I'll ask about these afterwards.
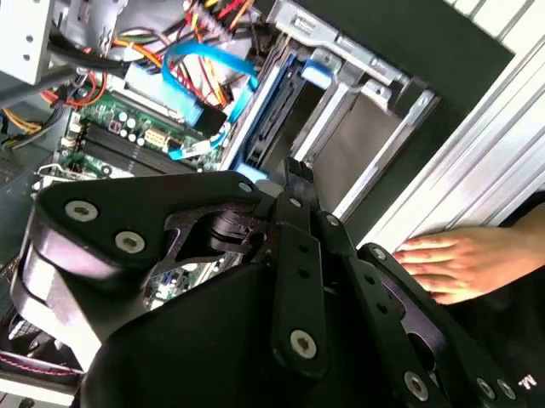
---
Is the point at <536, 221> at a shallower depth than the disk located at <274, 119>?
no
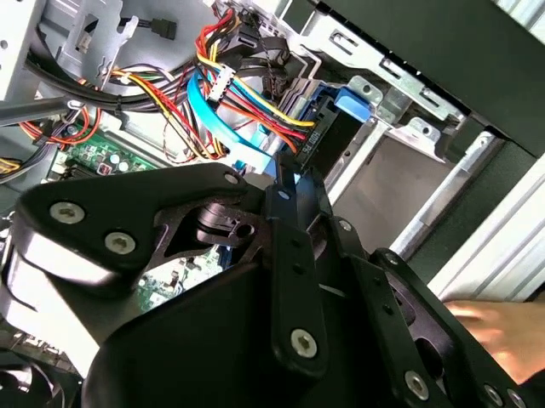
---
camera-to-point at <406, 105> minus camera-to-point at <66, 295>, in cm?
9.8 centimeters
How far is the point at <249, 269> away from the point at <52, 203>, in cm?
4.8 centimeters
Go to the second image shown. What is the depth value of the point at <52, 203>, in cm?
7.0 centimeters
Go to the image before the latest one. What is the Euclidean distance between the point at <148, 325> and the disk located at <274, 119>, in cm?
16.7 centimeters
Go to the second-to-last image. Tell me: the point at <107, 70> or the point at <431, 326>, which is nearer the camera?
the point at <431, 326>
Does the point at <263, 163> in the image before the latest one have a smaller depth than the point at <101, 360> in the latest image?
no
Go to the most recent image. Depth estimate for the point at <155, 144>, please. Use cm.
31.4 centimeters
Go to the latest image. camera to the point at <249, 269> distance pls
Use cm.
8.9 centimeters
